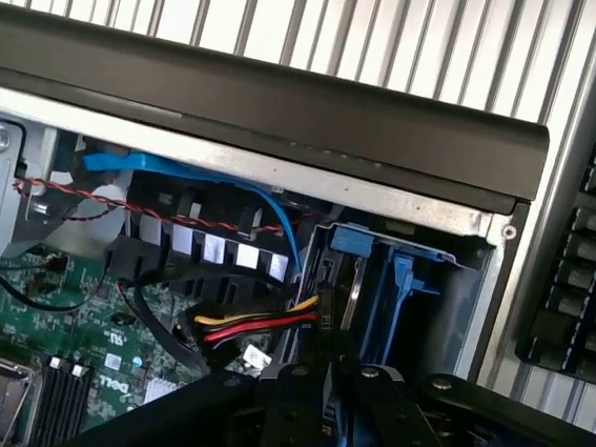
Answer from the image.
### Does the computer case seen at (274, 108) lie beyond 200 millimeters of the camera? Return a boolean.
False

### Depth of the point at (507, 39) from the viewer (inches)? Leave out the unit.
12.5

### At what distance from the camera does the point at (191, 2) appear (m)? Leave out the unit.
0.349

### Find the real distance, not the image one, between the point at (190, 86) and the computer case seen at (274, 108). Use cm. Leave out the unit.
3.6

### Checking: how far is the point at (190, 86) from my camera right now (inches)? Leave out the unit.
6.6

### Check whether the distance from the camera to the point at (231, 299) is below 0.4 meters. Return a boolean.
True

